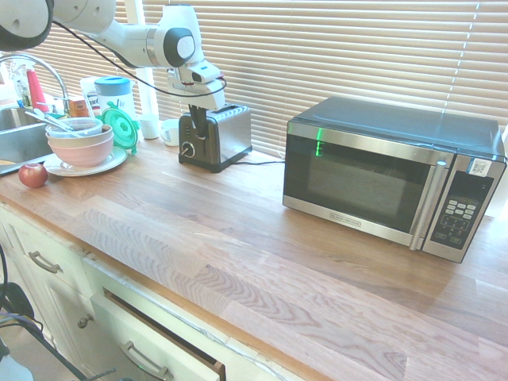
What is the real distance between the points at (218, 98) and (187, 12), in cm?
20.7
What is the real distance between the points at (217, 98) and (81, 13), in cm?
37.9
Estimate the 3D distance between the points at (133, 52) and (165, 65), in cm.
7.7
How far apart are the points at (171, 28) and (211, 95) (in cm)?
18.5
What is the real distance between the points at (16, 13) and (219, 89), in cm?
51.0
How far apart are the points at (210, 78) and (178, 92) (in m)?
0.16
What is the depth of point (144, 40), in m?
0.70
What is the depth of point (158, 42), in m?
0.69
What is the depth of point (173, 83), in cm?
90.6
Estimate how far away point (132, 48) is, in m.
0.72
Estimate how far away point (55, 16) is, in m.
0.48
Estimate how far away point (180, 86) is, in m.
0.90
